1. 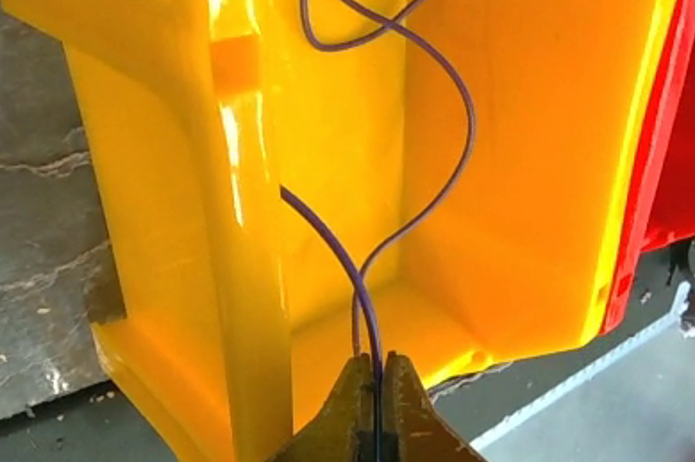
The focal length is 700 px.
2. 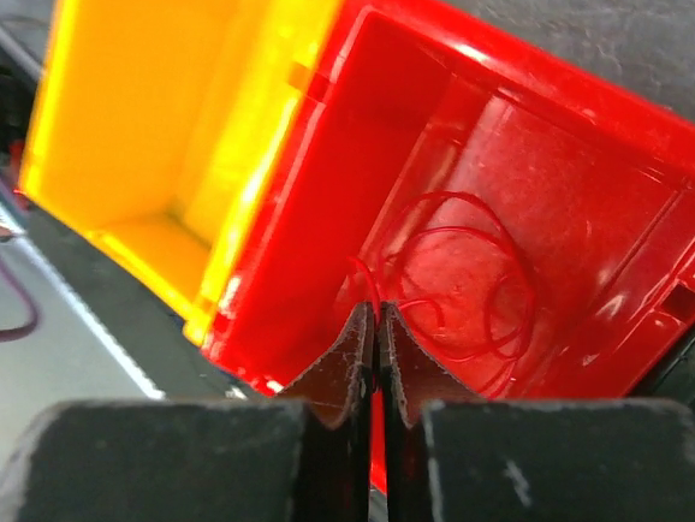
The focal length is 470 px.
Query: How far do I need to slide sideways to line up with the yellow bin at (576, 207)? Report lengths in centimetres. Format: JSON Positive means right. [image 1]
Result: {"right_cm": 5}
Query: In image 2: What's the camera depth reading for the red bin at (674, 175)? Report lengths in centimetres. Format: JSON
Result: {"estimate_cm": 11}
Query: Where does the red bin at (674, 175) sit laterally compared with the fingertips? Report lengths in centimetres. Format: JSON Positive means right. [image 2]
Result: {"right_cm": 7}
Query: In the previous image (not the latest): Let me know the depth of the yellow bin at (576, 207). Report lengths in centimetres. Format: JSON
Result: {"estimate_cm": 19}
